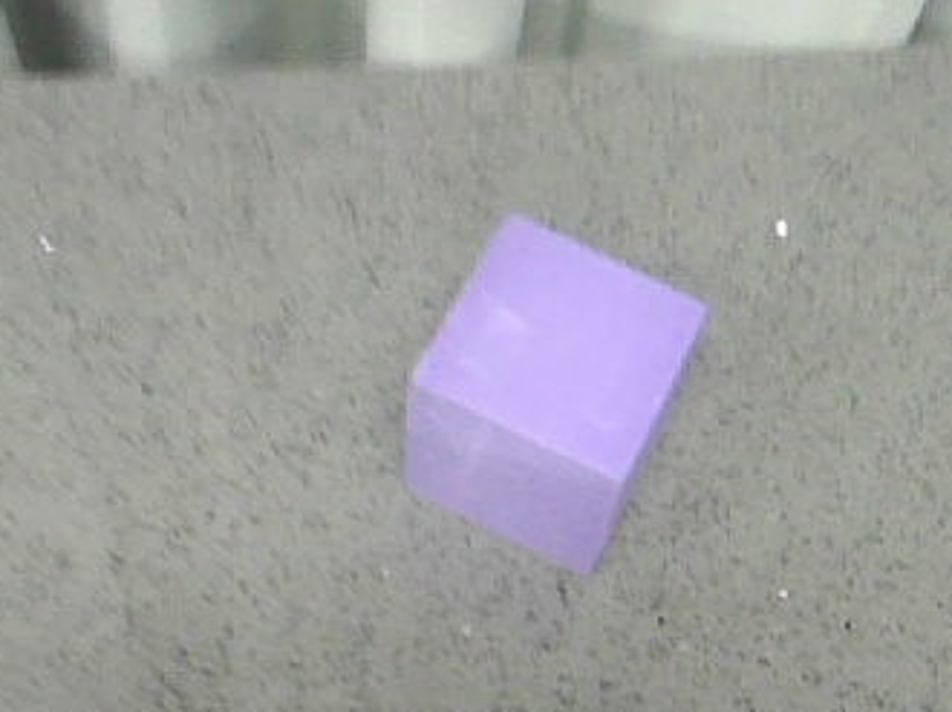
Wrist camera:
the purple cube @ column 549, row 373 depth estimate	355 mm
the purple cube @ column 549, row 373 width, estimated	59 mm
